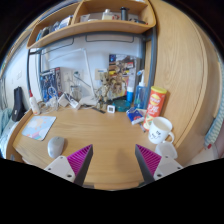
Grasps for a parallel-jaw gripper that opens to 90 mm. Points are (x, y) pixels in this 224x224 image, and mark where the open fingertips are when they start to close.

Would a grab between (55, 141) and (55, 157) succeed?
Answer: No

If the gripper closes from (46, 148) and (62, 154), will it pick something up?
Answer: Yes

